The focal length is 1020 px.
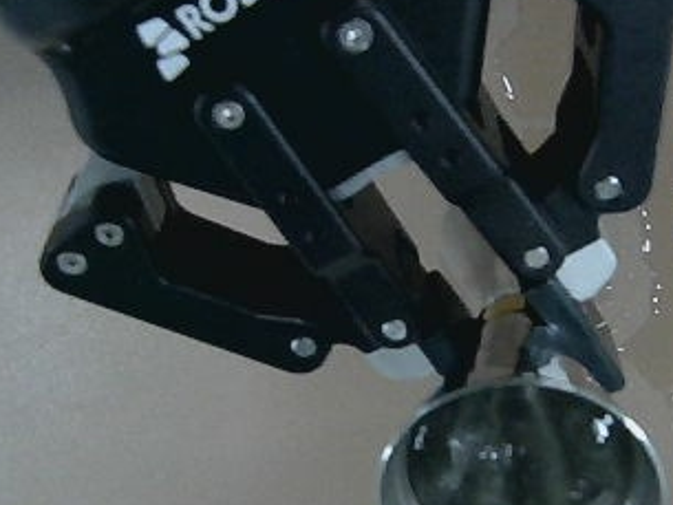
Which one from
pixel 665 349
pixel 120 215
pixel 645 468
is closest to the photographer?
pixel 645 468

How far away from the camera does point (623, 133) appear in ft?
0.558

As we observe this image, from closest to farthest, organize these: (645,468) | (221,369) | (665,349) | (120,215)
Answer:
1. (645,468)
2. (120,215)
3. (665,349)
4. (221,369)

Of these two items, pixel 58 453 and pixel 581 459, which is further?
pixel 58 453

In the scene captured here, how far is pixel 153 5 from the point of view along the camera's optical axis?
0.160 meters

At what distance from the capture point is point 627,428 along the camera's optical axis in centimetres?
15.9

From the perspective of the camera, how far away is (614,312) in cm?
37.2

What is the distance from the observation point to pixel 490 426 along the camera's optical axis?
17.1 centimetres

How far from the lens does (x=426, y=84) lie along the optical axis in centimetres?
16.2

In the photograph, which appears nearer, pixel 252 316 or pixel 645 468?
pixel 645 468

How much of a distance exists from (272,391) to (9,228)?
0.396 ft

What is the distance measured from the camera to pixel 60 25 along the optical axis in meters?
0.155

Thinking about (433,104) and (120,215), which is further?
(120,215)

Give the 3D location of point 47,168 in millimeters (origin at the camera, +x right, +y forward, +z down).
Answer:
(-109, 397, -31)

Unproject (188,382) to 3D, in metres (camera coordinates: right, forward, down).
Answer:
(-0.060, 0.413, 0.053)

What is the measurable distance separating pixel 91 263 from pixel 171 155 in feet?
0.091

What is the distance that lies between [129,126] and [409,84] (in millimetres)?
48

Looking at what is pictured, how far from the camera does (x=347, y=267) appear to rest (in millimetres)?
184

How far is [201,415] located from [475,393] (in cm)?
27.0

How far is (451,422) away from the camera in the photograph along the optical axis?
0.555 ft

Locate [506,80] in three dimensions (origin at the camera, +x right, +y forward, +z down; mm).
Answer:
(59, 355, -60)
